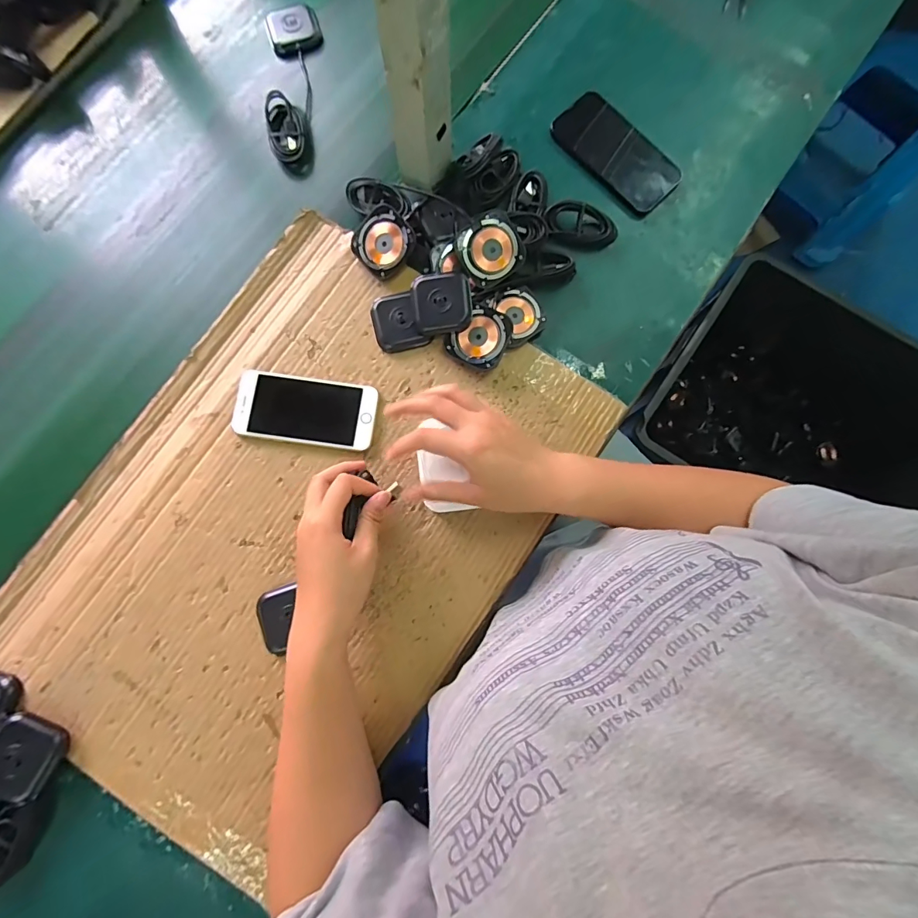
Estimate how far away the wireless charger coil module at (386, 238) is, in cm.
44.7
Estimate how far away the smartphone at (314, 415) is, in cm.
43.0
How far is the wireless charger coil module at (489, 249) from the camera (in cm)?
43.2
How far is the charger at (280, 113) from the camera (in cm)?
50.0
